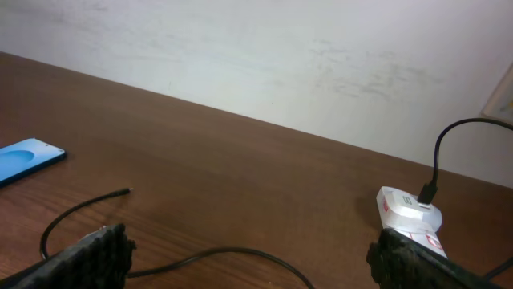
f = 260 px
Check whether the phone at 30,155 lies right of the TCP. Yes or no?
No

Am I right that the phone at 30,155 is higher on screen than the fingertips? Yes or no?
Yes.

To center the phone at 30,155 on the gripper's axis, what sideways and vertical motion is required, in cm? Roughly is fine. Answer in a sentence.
It's 32 cm left and 10 cm down in the gripper's frame.

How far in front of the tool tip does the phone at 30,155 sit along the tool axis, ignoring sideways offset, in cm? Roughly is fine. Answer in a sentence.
The approach depth from the fingertips to the phone at 30,155 is about 25 cm.

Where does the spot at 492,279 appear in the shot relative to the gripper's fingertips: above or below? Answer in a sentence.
In the shot, the spot at 492,279 is below the gripper's fingertips.

